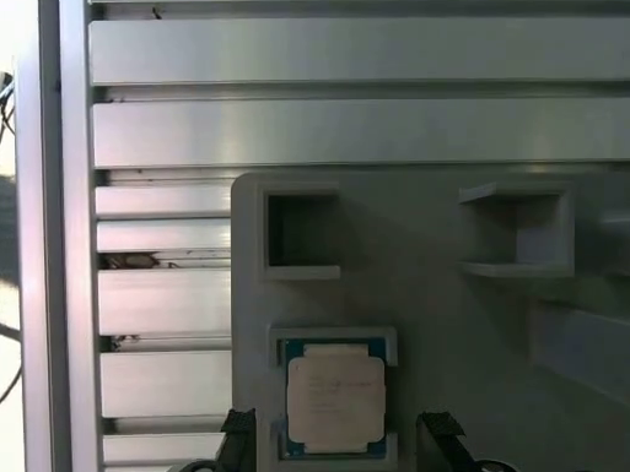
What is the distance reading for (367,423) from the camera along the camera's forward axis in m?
0.21

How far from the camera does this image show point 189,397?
9.09 inches

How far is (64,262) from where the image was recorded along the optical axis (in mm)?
230

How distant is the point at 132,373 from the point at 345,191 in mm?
134

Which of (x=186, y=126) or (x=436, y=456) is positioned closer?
(x=436, y=456)

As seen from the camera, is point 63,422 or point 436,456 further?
point 63,422

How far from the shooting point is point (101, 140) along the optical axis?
9.03 inches

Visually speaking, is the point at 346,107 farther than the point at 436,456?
Yes

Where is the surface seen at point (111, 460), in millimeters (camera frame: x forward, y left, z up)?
(230, 99, -109)

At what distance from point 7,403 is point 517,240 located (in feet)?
3.85

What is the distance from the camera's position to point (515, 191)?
0.19 m

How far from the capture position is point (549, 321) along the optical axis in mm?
217

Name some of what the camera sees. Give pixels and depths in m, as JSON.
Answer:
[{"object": "cpu", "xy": [337, 399], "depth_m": 0.212}]

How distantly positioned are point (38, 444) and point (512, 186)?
0.800ft

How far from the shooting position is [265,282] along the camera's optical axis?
0.740ft

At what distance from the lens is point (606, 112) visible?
0.24 m

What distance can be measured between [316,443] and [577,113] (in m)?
0.20

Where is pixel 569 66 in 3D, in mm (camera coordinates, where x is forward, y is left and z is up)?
(239, -125, 83)
